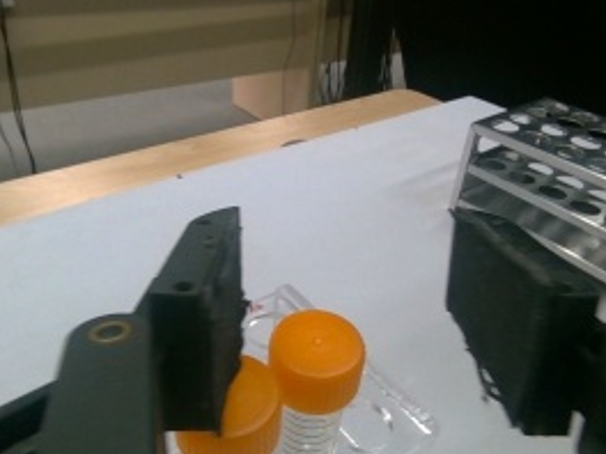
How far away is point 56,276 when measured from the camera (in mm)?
292

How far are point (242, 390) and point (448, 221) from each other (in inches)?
12.56

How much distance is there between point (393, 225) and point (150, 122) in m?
1.977

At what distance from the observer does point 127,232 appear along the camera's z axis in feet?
1.096

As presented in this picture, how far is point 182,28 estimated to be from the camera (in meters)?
1.492

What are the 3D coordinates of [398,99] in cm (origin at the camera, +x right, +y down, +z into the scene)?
(12.3, -16.5, 65.3)

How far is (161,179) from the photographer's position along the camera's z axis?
39.6cm

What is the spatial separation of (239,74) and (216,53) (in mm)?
110

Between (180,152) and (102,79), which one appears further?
(102,79)

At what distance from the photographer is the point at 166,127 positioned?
2125mm

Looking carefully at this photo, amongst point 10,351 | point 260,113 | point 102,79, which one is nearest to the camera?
point 10,351

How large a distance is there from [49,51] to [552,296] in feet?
4.984

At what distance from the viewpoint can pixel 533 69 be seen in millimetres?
1164

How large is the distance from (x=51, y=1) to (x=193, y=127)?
890 mm

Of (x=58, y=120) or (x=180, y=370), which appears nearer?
(x=180, y=370)

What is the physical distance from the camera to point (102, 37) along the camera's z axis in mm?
1380

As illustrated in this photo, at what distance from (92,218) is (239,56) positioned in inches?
55.51

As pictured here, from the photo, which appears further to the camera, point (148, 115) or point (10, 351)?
point (148, 115)

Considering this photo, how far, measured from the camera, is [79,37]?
1.349m

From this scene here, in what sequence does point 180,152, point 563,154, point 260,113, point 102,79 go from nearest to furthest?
point 563,154, point 180,152, point 102,79, point 260,113

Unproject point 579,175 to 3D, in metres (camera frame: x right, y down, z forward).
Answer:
(0.166, -0.031, 0.302)

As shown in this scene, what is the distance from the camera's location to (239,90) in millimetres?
2263

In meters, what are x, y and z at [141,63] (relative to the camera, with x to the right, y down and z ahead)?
(-0.480, -0.486, 1.473)
